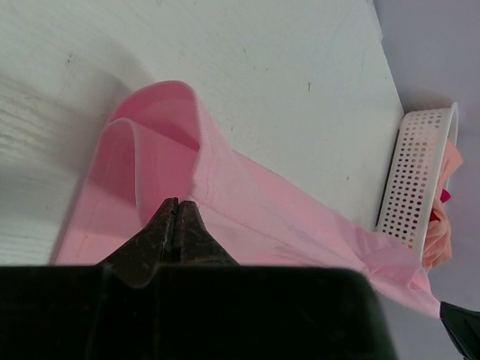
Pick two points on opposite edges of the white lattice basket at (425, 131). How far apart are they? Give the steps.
True size: about 8.3 cm
Edges: (391, 167), (436, 180)
Apparent size = sqrt((436 - 391)^2 + (180 - 167)^2) = 47 px
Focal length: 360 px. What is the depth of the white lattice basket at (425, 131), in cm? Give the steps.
Distance = focal length * true size / apparent size = 360 * 8.3 / 47 = 63.6 cm
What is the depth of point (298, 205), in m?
0.39
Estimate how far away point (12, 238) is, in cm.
16.0
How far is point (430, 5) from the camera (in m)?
0.49
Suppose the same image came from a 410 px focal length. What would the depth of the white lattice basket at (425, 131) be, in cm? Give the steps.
Distance = focal length * true size / apparent size = 410 * 8.3 / 47 = 72.4 cm
